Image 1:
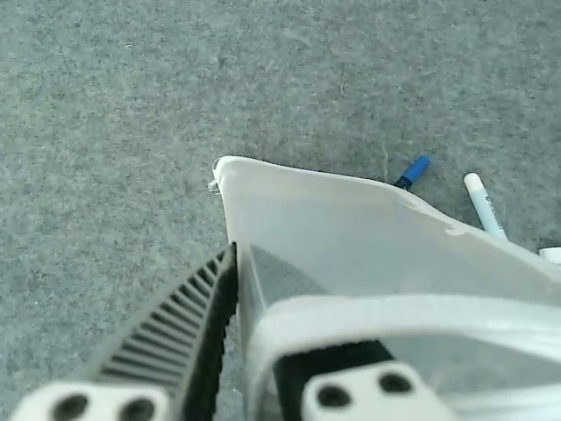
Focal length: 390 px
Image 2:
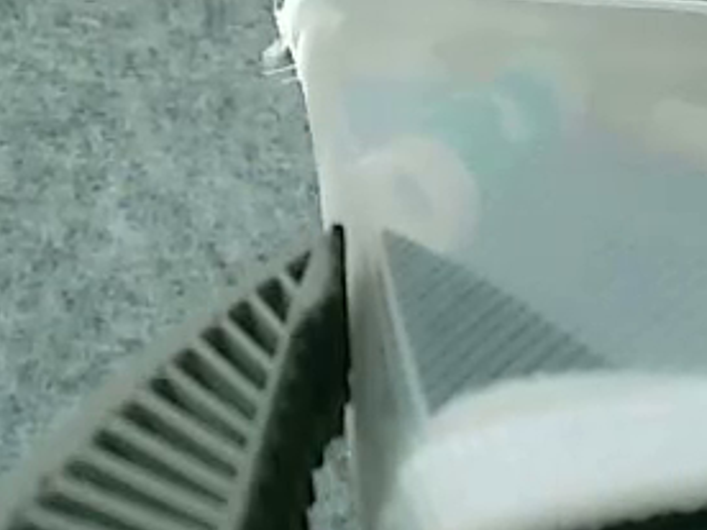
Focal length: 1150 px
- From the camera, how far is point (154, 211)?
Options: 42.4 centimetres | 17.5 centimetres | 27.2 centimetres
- 27.2 centimetres
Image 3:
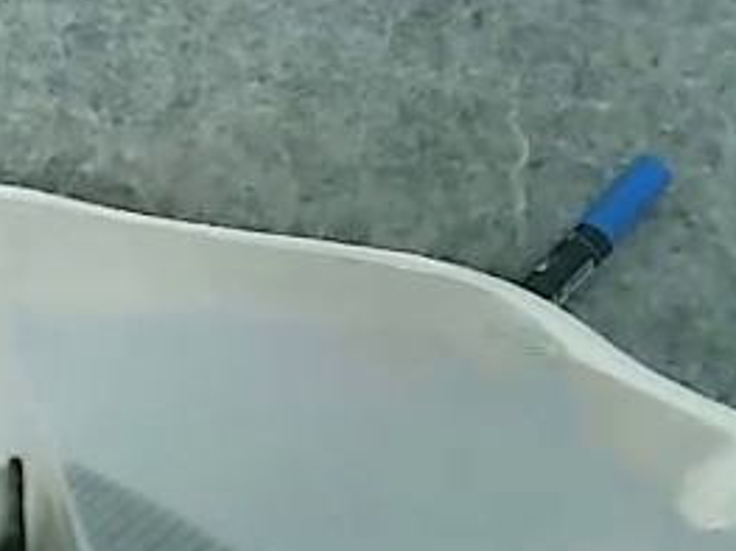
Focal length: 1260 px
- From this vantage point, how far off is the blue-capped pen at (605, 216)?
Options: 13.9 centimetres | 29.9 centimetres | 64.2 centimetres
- 29.9 centimetres
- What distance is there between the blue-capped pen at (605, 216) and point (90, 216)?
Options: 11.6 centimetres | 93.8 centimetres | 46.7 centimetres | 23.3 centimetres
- 11.6 centimetres
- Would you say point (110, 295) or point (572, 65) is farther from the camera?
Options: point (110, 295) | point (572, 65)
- point (572, 65)
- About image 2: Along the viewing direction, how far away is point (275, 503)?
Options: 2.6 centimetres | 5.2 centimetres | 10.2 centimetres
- 10.2 centimetres
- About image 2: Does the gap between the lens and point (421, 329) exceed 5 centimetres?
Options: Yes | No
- Yes
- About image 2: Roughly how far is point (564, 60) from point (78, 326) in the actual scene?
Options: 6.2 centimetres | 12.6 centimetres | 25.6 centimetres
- 12.6 centimetres
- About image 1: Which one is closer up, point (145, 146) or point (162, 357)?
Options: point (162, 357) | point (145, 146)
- point (162, 357)
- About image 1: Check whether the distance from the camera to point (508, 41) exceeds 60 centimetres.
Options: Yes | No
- No
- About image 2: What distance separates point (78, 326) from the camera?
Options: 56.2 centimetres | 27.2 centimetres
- 27.2 centimetres
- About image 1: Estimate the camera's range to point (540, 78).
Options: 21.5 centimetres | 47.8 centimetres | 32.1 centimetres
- 32.1 centimetres
